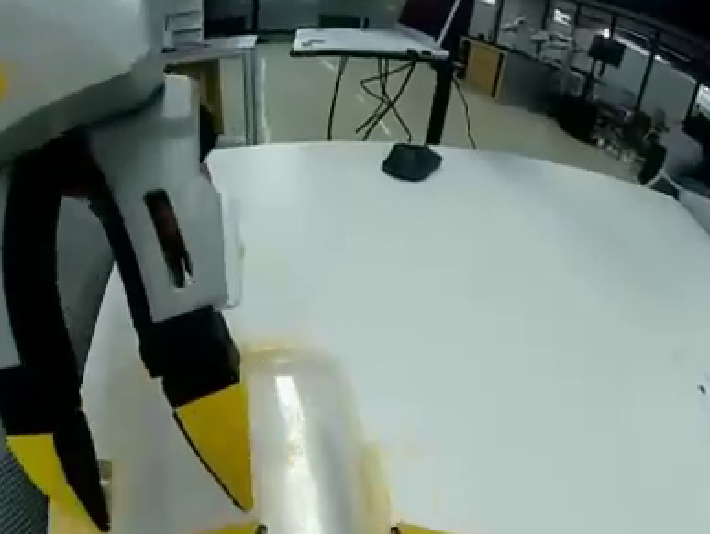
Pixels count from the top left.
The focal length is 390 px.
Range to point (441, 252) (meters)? 0.380 m
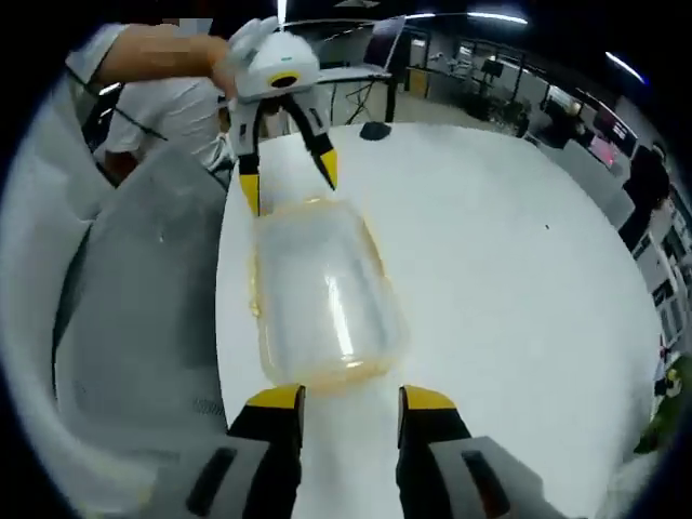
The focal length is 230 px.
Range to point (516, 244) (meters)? 0.293 m
